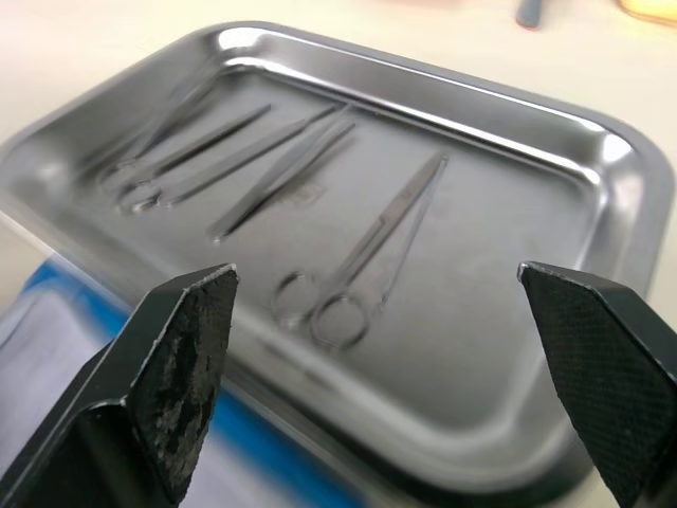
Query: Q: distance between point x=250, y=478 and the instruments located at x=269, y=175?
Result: ~6 in
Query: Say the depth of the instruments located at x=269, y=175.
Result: ~9 in
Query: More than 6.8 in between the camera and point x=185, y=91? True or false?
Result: True
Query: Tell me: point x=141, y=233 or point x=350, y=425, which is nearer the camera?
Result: Point x=350, y=425
